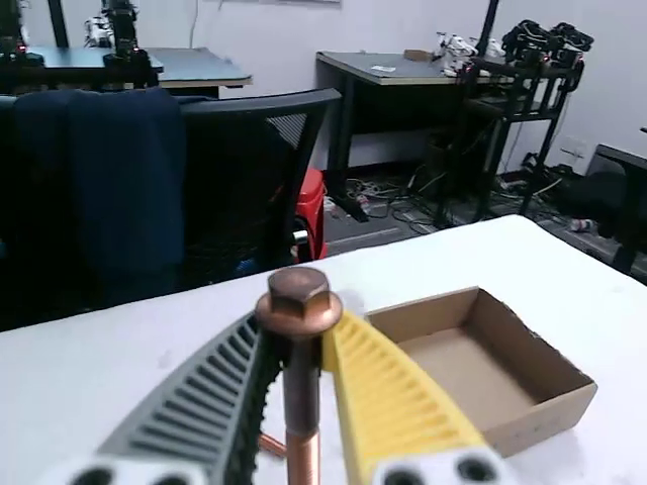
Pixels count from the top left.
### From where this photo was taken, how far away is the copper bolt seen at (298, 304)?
about 4.1 inches

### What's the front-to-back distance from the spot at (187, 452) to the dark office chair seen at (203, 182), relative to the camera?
about 22.1 inches

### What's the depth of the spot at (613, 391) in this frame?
about 17.2 inches

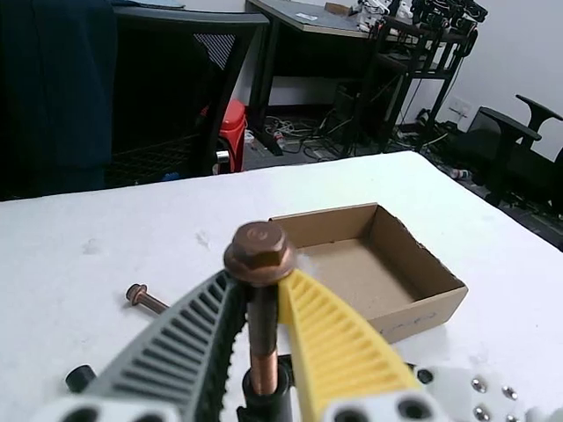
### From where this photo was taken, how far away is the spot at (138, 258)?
about 15.8 inches

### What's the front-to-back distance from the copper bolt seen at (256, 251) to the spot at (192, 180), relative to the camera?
about 17.0 inches

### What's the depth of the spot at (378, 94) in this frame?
about 92.5 inches

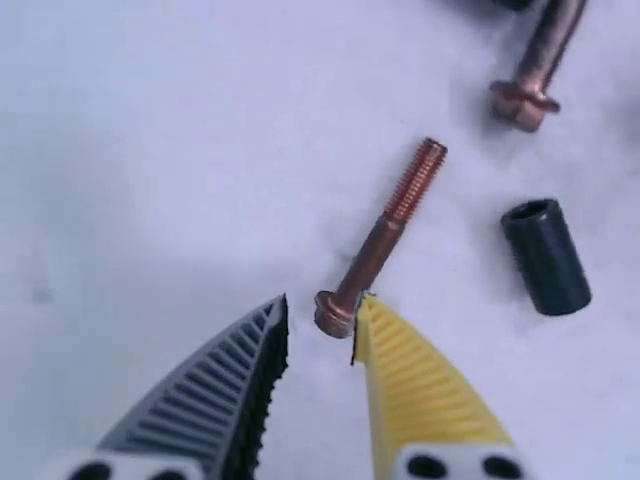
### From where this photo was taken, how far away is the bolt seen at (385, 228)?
about 5.9 inches

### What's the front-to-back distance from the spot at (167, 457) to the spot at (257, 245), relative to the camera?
about 3.8 inches

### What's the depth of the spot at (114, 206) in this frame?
about 6.9 inches

